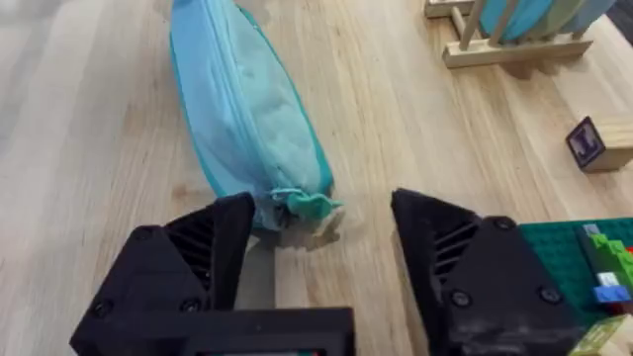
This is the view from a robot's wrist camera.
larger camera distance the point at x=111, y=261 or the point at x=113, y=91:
The point at x=113, y=91.
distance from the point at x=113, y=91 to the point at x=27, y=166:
3.5in.
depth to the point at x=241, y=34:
8.9in.
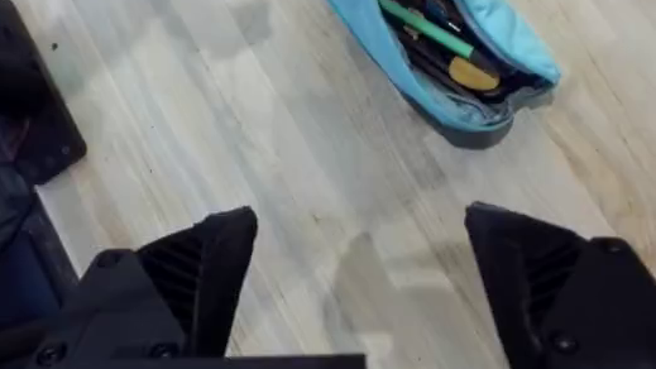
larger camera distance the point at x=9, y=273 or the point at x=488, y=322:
The point at x=9, y=273.
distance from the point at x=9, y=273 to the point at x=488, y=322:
18.5in.
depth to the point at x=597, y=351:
3.9in.
